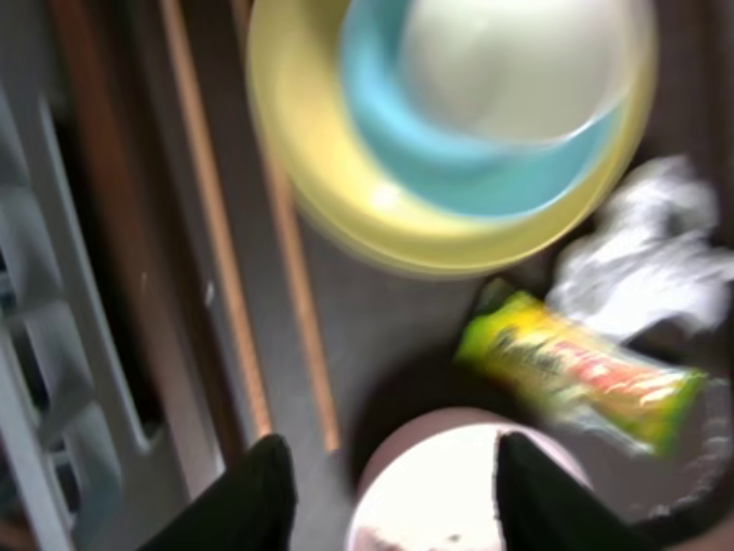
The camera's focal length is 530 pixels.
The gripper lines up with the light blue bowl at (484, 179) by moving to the right.
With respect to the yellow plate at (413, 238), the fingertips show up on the left side of the frame.
